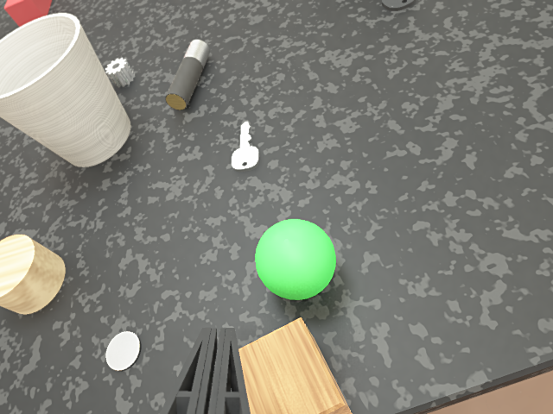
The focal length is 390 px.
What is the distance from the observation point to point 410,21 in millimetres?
300

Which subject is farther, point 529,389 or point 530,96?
point 529,389

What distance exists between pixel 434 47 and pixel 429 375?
216 millimetres

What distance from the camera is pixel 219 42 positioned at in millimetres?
349

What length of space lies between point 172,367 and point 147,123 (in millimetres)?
197

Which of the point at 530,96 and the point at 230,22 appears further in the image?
the point at 230,22

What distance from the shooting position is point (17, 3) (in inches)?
17.88

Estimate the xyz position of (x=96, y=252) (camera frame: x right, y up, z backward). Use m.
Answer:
(-0.122, -0.031, -0.254)

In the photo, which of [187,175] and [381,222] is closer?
[381,222]

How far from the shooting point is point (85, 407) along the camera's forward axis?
20.0 centimetres

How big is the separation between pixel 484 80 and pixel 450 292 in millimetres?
143

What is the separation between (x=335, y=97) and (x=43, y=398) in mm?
261

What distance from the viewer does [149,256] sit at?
0.24 metres

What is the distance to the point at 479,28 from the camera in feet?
0.91

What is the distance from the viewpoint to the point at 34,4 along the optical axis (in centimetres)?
45.9

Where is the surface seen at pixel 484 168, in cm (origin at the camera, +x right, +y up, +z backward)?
(11.2, 2.1, -22.1)

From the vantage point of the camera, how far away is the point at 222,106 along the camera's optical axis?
0.30 m
